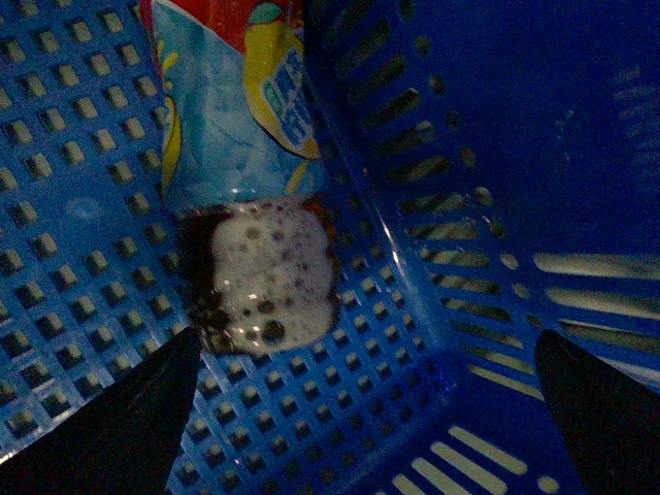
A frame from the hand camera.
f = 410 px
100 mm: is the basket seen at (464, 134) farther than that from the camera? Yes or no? yes
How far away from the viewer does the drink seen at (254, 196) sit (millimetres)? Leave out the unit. 137
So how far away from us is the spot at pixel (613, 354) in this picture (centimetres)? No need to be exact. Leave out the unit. 14
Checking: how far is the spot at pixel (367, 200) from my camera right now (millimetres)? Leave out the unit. 221
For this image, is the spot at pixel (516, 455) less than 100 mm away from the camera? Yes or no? no
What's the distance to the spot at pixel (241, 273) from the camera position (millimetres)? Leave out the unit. 138
